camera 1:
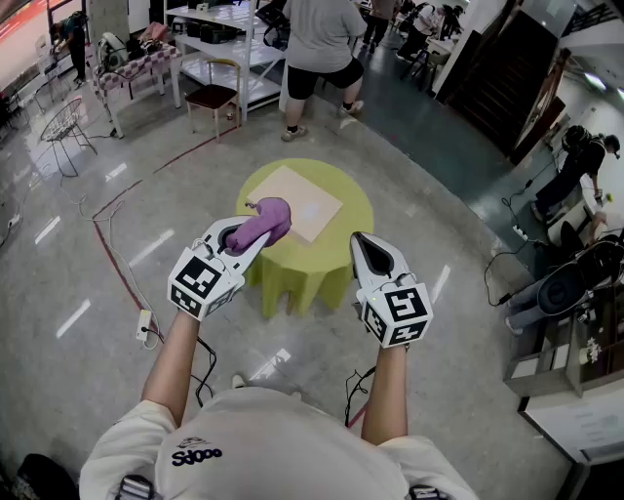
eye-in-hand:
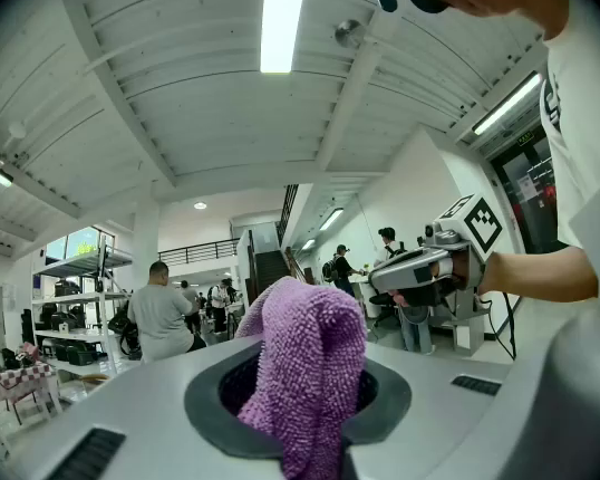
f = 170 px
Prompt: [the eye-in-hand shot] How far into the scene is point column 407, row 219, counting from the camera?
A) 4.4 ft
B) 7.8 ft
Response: B) 7.8 ft

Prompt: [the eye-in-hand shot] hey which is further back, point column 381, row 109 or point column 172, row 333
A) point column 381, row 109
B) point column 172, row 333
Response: A) point column 381, row 109

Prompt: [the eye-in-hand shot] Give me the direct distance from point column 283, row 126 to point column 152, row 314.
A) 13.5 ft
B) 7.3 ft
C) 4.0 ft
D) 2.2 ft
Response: B) 7.3 ft

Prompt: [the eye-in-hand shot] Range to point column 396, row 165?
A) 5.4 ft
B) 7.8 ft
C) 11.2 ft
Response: B) 7.8 ft

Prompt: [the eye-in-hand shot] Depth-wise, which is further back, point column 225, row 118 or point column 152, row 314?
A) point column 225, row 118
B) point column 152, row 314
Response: A) point column 225, row 118

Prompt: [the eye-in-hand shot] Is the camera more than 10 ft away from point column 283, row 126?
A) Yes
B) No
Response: B) No

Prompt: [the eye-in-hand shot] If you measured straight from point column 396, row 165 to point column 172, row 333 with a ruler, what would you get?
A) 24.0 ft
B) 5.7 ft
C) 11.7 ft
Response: C) 11.7 ft

